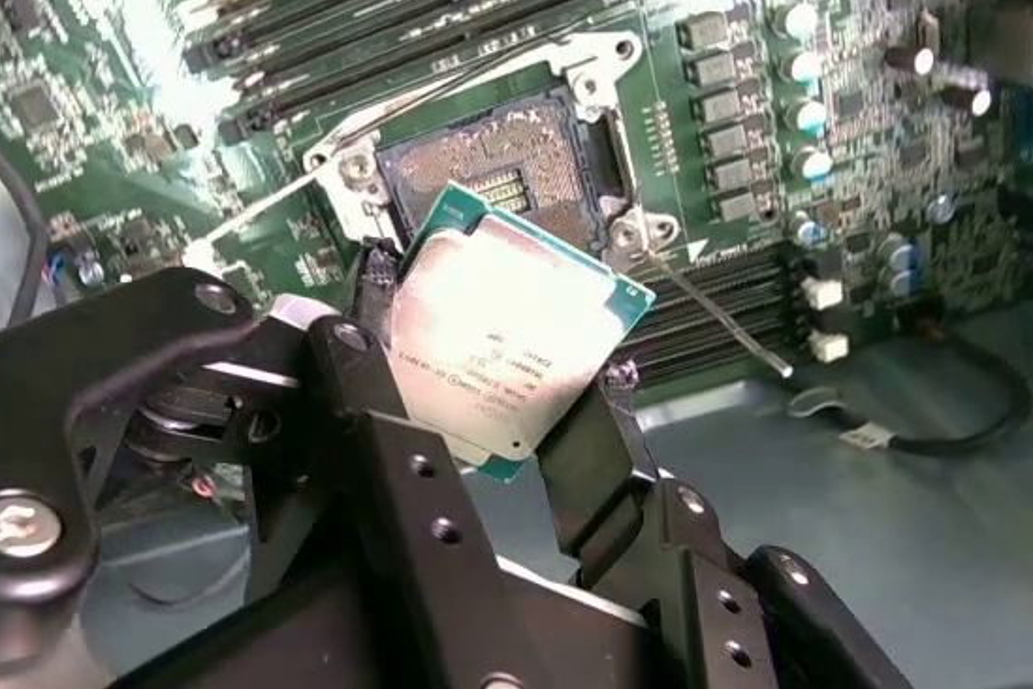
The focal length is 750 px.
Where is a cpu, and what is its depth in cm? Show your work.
Location: (516, 339)
Opposite edges: (399, 280), (586, 385)
Size in pixels = √((586 − 399)² + (385 − 280)²) = 214 px
True size ≈ 4.4 cm
Distance from the camera = focal length × true size / size in pixels = 750 × 4.4 / 214 = 15.4 cm
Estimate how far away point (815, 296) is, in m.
0.226
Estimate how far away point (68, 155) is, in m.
0.229
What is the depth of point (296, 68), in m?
0.211
